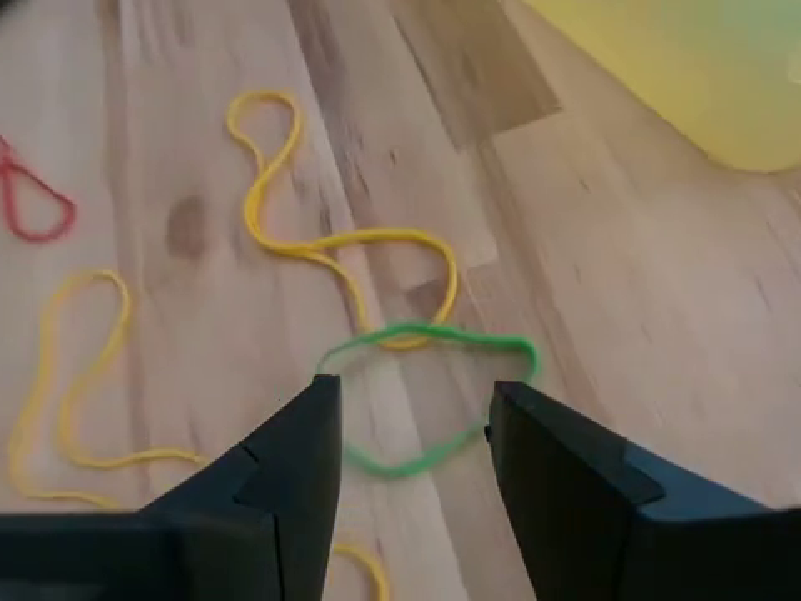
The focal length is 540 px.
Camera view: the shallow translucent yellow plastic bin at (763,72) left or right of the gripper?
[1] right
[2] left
1
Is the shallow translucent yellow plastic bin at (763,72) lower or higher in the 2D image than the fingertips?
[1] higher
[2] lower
1
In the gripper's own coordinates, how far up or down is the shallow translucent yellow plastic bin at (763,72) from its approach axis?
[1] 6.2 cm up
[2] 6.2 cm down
1
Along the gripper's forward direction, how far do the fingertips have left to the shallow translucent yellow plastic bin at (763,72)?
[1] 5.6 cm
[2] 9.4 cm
1
